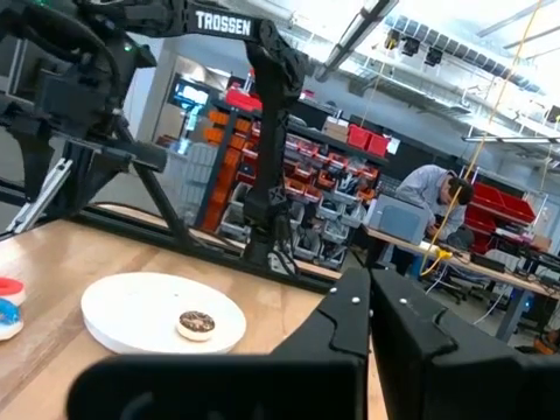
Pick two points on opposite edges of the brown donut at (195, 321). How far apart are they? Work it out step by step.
Actual size ≈ 4.4 cm
Edge pixels: (181, 316), (214, 327)
Apparent size = √((214 - 181)² + (327 - 316)²) = 35 px
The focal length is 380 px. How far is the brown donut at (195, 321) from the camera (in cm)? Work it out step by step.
Distance from the camera = focal length · actual size / apparent size = 380 · 4.4 / 35 = 47.8 cm
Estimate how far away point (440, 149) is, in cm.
473.1
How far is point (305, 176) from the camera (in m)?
2.296
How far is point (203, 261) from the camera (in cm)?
70.6
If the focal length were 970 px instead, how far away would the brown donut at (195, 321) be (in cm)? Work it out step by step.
Distance from the camera = focal length · actual size / apparent size = 970 · 4.4 / 35 = 121.9 cm
